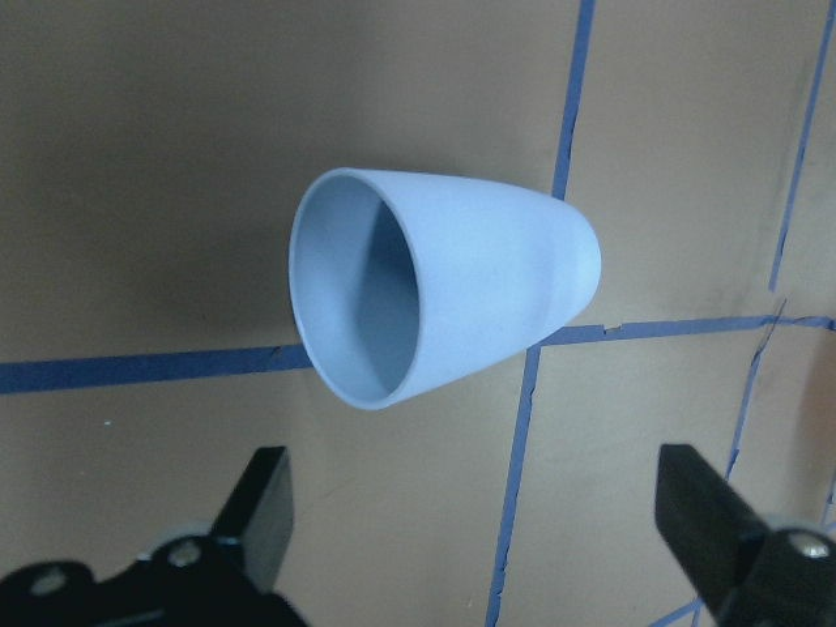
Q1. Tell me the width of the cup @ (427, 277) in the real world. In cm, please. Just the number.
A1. 7.2

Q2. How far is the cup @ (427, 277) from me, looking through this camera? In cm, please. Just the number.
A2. 17.3

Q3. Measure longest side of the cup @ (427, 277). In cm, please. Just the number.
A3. 11.8

